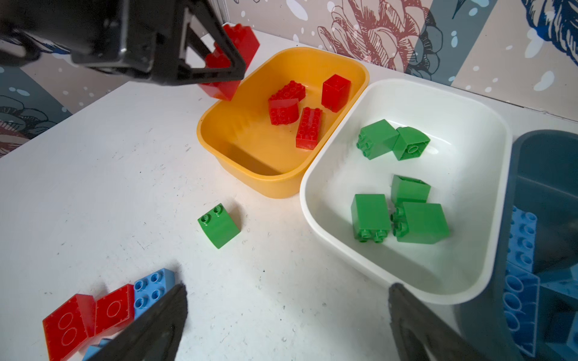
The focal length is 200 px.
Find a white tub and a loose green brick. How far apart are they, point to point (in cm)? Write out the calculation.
White tub: at (463, 174), depth ≈ 25.9 cm
Loose green brick: at (219, 225), depth ≈ 23.2 cm
Offset in the image plane ≈ 30.7 cm
Depth offset = 25.9 - 23.2 = 2.7 cm
Total distance = √(offset in the image plane² + depth offset²) = √(30.7² + 2.7²) = 30.8 cm
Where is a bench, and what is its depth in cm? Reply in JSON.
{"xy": [93, 156], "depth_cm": 34.4}
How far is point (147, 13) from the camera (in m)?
0.102
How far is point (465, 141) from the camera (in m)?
0.268
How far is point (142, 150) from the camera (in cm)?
34.1
